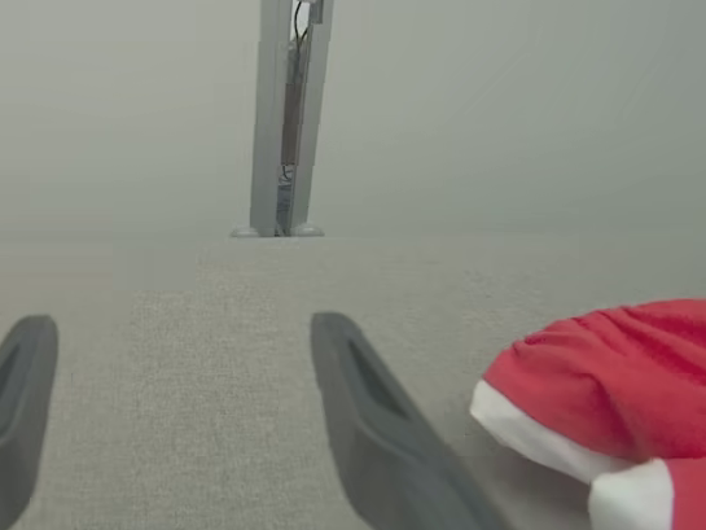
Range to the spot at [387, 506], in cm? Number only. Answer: 7.7
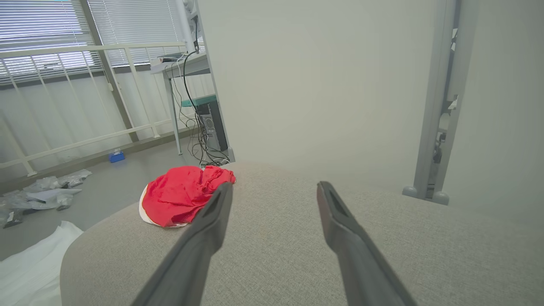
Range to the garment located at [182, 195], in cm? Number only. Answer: 43.0
